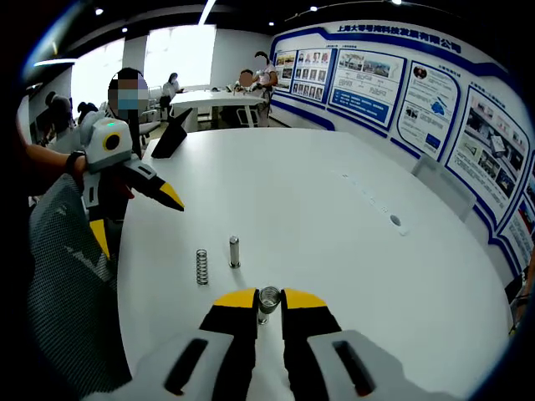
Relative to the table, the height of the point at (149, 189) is 9 centimeters.
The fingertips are 10 centimeters off the table.
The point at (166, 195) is 8 centimeters above the table.
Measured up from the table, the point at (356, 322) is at 0 centimeters.
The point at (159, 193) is 8 centimeters above the table.
